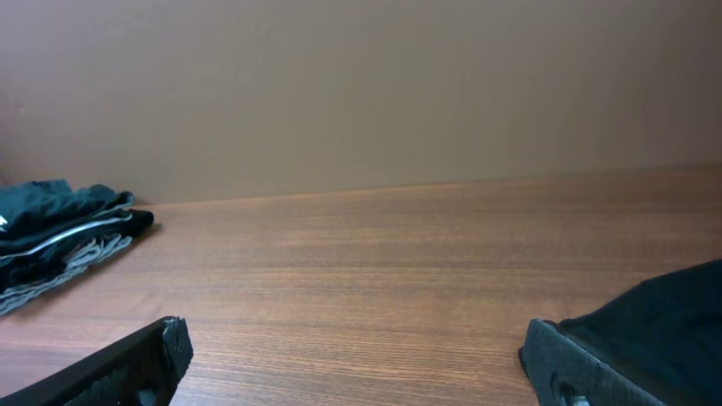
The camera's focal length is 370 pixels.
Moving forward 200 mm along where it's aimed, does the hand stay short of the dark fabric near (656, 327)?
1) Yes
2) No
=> 2) No
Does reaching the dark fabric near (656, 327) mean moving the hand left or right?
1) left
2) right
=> 2) right
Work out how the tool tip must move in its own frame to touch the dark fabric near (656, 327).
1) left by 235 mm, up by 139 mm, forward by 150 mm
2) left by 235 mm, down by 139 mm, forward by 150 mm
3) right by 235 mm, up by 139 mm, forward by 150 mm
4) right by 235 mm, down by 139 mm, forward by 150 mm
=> 4) right by 235 mm, down by 139 mm, forward by 150 mm
